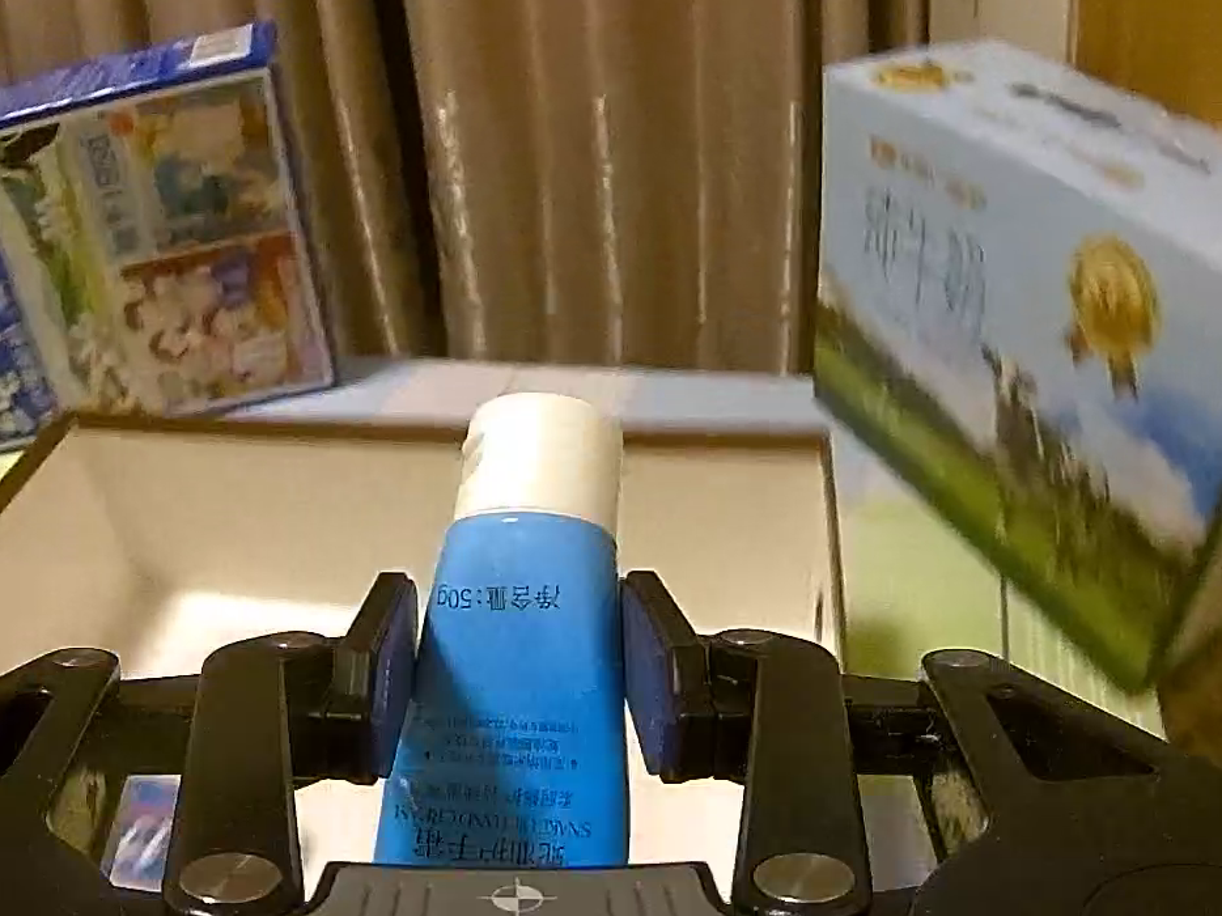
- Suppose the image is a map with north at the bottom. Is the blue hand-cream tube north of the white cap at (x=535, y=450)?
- Yes
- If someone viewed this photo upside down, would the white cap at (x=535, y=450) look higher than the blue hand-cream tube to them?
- No
